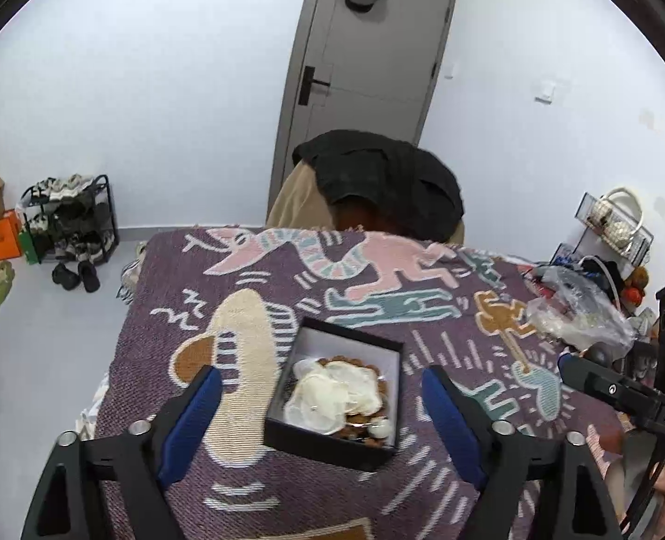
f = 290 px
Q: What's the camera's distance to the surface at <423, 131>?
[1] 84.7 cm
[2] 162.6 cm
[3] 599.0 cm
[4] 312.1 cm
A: [2] 162.6 cm
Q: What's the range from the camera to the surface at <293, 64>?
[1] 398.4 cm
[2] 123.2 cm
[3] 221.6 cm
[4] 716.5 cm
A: [2] 123.2 cm
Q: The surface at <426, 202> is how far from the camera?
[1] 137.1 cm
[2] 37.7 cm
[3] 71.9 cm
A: [3] 71.9 cm
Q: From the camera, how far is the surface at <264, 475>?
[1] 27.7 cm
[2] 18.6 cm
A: [2] 18.6 cm
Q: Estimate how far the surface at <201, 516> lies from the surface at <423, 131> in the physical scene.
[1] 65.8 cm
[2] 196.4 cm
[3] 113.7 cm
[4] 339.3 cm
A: [2] 196.4 cm
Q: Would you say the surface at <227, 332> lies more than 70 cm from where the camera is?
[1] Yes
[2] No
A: [2] No
